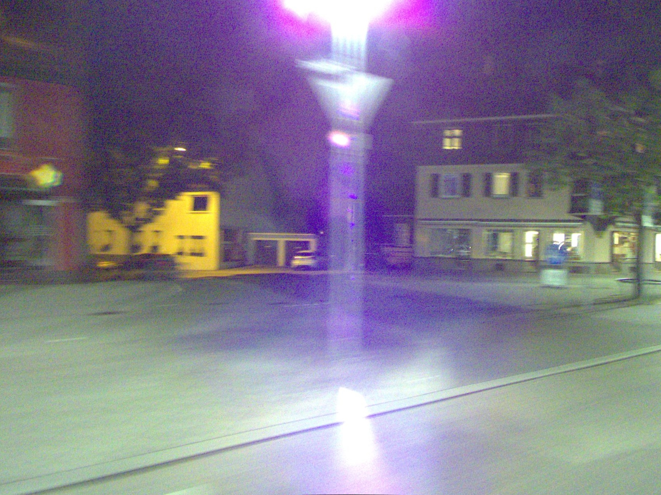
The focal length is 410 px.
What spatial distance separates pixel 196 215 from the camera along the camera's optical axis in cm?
3200

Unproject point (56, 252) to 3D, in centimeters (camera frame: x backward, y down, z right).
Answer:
(-1348, 16, -871)

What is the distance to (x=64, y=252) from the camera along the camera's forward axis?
1356 centimetres

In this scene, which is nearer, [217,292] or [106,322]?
[106,322]

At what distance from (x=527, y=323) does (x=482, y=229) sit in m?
18.9

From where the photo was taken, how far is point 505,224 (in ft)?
82.8

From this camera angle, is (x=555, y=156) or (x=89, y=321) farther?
(x=555, y=156)

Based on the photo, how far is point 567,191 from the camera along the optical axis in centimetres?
2414

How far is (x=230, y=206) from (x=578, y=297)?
26946 mm

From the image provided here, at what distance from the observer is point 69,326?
751 cm

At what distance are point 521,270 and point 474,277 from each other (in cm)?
551

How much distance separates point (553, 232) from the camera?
92.7ft

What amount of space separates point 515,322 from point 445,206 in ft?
63.0

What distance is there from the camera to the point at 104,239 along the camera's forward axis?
34608 mm

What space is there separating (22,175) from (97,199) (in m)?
3.10

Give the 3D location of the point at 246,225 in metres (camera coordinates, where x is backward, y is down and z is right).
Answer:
(-36.00, -1.82, -7.27)

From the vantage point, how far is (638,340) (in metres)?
6.42

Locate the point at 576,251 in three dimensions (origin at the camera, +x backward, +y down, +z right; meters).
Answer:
(-24.11, 0.25, 15.05)

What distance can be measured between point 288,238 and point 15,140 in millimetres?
23303

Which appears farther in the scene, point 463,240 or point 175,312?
point 463,240

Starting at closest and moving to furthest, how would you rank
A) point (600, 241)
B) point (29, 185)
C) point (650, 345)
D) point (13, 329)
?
point (650, 345), point (13, 329), point (29, 185), point (600, 241)

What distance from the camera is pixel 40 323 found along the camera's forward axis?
767cm

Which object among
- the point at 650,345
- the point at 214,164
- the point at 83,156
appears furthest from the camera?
the point at 214,164
